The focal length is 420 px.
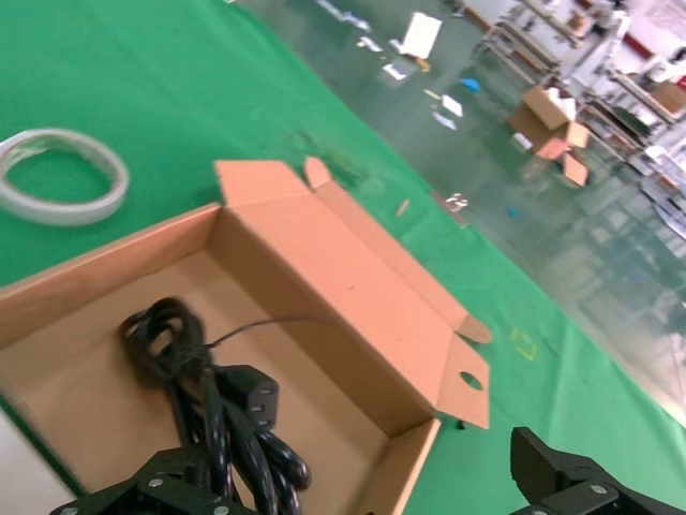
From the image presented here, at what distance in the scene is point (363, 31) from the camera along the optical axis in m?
3.688

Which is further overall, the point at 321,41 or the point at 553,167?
the point at 553,167

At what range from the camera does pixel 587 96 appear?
5.656 m

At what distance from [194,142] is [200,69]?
158 mm

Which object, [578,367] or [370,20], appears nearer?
[578,367]

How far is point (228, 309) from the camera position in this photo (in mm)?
343

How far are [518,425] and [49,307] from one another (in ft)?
1.414

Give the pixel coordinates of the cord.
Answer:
(213, 396)

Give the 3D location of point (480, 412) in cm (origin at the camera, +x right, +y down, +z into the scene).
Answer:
(11.5, 13.0, 35.7)

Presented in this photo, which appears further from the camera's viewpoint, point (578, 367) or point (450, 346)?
point (578, 367)

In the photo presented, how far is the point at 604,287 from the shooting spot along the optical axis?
319.3 centimetres

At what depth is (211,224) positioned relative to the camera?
0.350 metres

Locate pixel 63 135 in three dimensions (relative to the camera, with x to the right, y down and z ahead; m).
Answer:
(-0.237, -0.105, 0.350)

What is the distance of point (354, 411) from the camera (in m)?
0.344

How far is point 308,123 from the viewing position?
60.2 cm

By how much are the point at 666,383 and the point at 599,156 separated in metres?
3.685

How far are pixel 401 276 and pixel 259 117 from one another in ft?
0.907

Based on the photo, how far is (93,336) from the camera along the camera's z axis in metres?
0.275
